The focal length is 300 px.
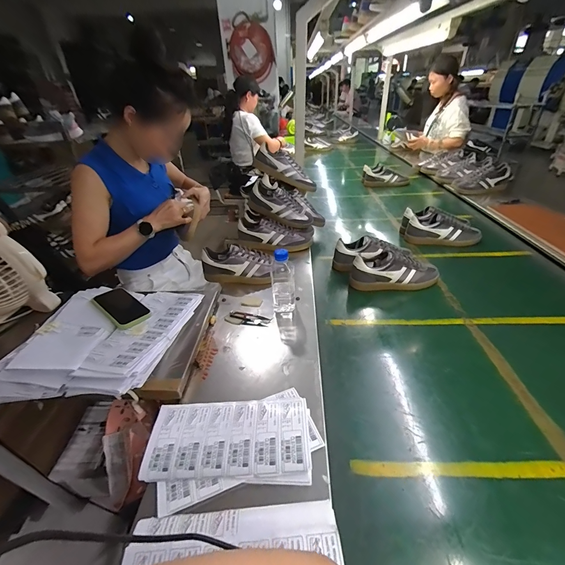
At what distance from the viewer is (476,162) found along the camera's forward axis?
5.209 ft

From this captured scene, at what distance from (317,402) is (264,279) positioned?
42.5cm

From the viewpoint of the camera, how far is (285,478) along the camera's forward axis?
0.433m

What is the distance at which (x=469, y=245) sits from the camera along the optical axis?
1071mm

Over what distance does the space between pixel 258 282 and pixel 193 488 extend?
0.547 meters

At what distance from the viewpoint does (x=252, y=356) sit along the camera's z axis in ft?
2.124

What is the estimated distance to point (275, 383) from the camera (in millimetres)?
593

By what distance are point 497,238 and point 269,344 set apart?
959mm

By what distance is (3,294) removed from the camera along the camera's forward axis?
0.680 meters

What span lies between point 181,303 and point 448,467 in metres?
0.601

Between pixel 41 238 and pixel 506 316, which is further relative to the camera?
pixel 41 238

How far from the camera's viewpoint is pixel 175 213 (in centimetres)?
88.1

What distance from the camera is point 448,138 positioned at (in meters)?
2.193

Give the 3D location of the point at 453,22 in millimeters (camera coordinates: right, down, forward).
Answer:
(803, -1221, 1412)

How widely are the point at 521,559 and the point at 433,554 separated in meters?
0.112

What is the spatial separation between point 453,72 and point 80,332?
2694 millimetres

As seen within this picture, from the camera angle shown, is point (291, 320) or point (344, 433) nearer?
point (344, 433)

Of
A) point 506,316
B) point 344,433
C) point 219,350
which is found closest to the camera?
point 344,433

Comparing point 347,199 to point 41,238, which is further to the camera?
point 347,199

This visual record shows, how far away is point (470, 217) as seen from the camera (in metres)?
1.298

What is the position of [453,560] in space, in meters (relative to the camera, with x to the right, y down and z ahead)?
(0.217, 0.353, 0.382)

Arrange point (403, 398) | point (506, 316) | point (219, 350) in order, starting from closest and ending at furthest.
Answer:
point (403, 398)
point (219, 350)
point (506, 316)

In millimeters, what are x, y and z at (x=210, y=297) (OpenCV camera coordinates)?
(-185, 39, 775)
